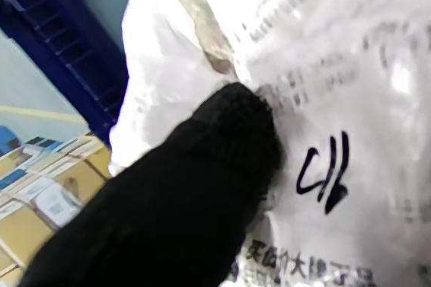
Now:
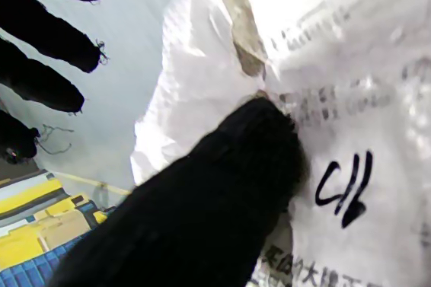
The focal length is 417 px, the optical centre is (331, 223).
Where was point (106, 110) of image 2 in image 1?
out of view
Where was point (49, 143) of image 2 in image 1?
out of view
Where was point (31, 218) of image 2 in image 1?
out of view
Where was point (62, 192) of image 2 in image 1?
out of view
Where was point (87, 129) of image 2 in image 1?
out of view
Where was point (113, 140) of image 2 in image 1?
out of view
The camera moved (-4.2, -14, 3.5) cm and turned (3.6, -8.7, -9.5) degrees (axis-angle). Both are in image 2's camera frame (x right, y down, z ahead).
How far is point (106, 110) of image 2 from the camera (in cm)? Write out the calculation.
In image 1: out of view, so can't triangulate
Depth by eye ≈ 64.5 cm
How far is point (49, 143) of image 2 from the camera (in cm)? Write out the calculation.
In image 1: out of view, so can't triangulate
Depth by eye ≈ 61.4 cm
